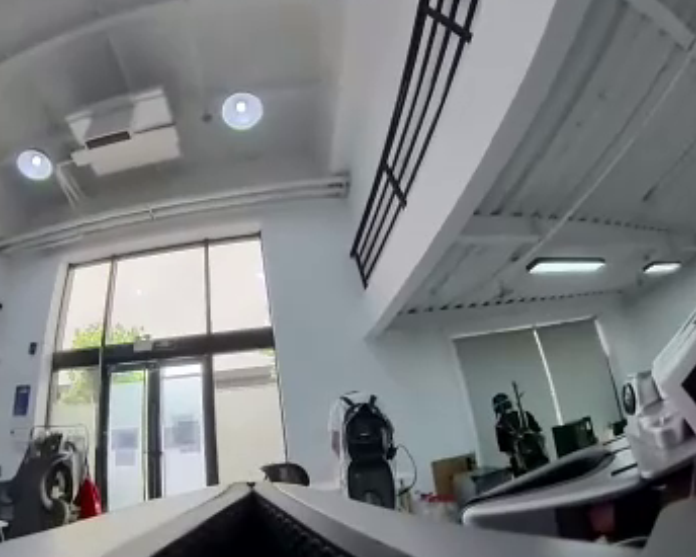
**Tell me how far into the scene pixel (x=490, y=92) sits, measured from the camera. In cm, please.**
approx. 167.2 centimeters

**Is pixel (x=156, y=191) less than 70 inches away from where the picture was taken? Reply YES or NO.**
NO

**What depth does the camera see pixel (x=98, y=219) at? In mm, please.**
approx. 3825 millimeters

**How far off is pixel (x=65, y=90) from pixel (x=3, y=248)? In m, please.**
approx. 3.088 meters

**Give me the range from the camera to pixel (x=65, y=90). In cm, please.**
approx. 266.0 centimeters

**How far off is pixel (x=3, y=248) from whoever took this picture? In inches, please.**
approx. 124.4 inches

